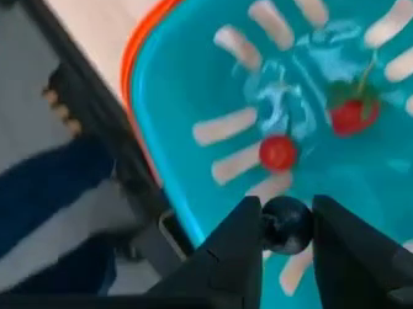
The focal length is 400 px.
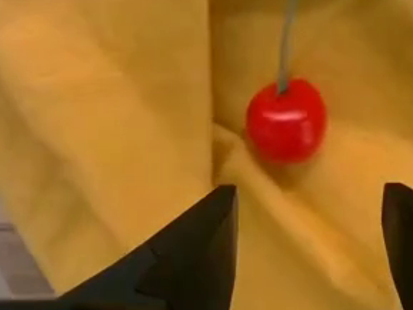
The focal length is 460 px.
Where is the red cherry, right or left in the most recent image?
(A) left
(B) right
(B)

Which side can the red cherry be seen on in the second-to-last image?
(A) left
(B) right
(B)

